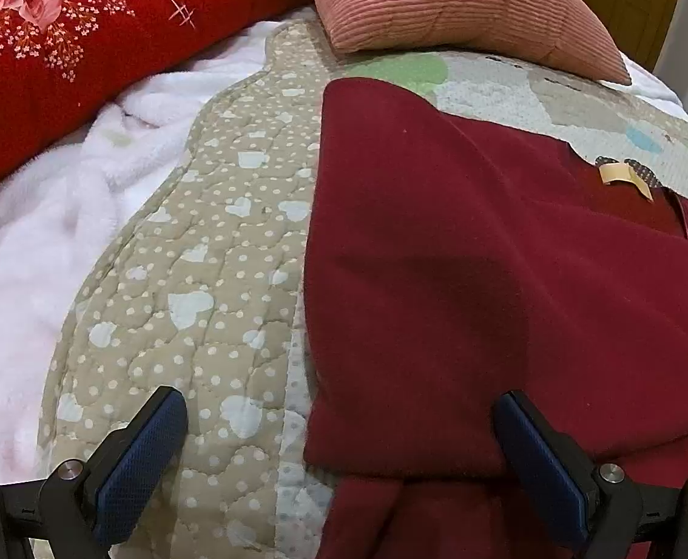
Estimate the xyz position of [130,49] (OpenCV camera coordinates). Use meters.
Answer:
(-0.168, -0.185, 0.220)

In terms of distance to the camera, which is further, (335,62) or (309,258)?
(335,62)

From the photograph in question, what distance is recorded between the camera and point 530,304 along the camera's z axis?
123 mm

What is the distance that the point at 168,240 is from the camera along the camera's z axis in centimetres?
15.2

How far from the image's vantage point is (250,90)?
0.246 m

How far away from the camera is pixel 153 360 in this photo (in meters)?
0.117

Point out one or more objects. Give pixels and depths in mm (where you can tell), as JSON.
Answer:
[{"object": "white fleece blanket", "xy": [11, 291]}, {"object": "quilted bed cover", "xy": [222, 259], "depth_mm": 149}, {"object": "dark red knit sweater", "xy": [497, 291], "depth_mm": 124}, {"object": "bright red floral blanket", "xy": [11, 54]}]

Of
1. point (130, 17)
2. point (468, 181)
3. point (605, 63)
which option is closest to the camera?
point (468, 181)

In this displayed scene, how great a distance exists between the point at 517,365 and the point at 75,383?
0.156 metres

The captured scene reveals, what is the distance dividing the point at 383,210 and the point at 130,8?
0.911 ft

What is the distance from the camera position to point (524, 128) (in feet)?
0.806

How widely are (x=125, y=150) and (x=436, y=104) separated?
0.221 metres

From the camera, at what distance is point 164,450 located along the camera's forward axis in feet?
0.293

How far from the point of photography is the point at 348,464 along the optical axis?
0.326 ft

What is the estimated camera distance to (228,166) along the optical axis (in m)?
0.187

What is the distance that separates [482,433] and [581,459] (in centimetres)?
3.7

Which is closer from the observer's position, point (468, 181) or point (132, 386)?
point (132, 386)

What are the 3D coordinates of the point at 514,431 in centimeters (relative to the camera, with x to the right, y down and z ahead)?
(5.0, 4.4, 9.4)
